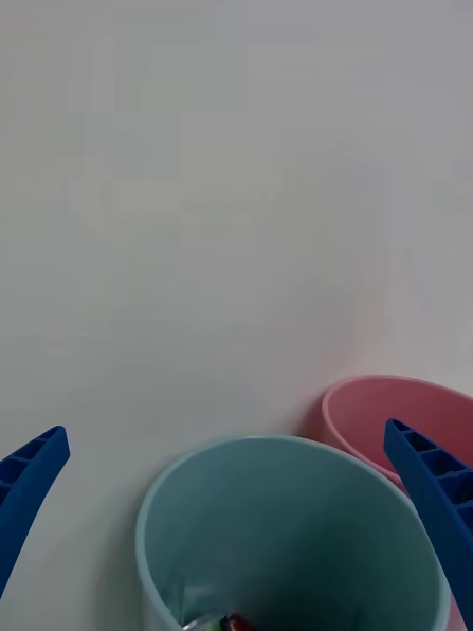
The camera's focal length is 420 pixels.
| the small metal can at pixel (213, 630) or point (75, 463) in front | Point (75, 463) |
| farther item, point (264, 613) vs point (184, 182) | Point (264, 613) |
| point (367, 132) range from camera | 0.331 m |
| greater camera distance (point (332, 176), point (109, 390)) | Point (332, 176) |
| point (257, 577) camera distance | 0.328 m |
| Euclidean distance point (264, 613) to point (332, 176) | 0.351 m |
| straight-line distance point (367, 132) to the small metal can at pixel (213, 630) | 0.405 m |
